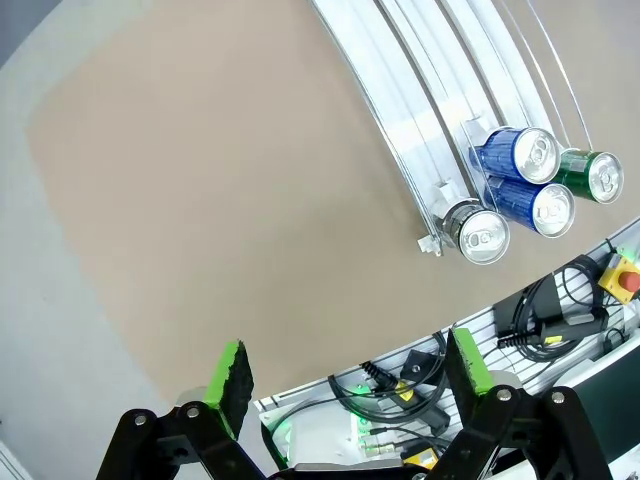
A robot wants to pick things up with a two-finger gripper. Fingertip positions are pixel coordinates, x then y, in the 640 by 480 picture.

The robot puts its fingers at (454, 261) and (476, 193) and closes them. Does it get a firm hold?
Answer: Yes

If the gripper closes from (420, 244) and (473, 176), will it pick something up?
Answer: No

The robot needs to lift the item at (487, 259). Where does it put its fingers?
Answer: [[471, 190], [476, 267]]

